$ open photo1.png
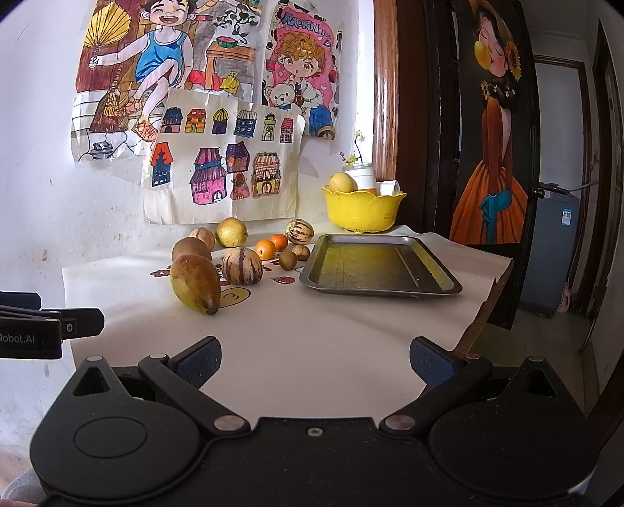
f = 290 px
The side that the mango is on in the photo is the left.
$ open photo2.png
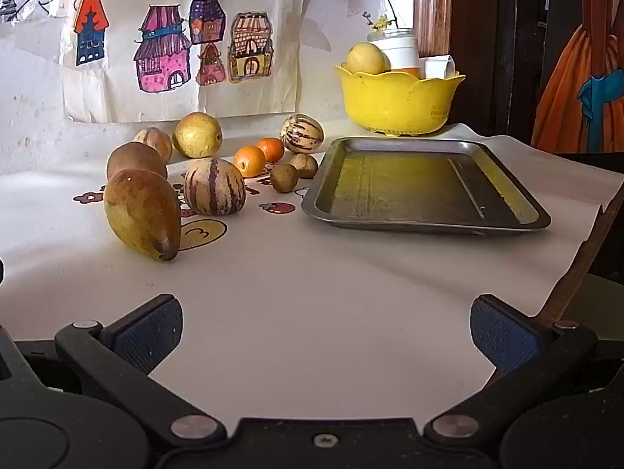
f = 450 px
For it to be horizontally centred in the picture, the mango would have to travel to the right.
